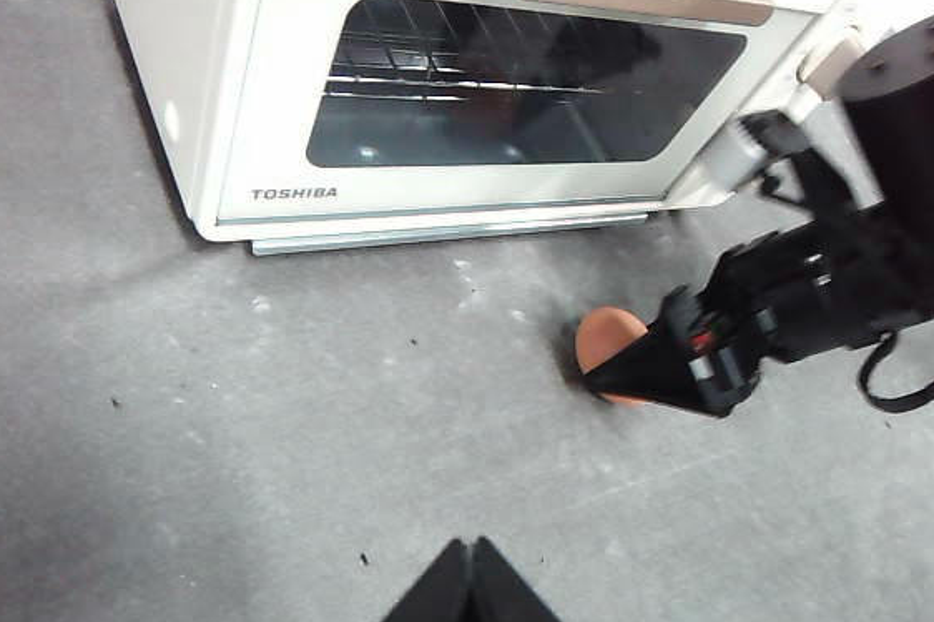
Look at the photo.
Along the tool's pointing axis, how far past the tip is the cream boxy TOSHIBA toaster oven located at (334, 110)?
Approximately 9.0 in

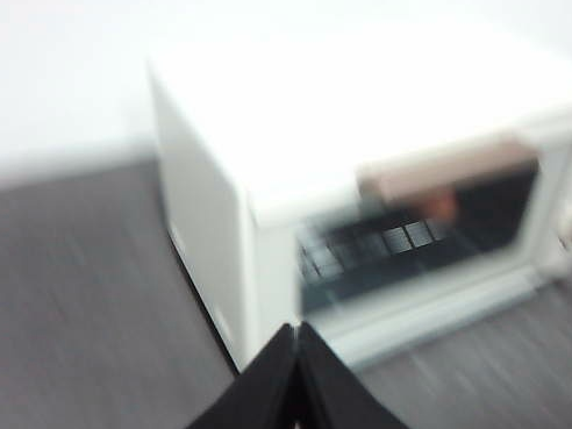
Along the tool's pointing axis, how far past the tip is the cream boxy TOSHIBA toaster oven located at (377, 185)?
Approximately 8.3 in

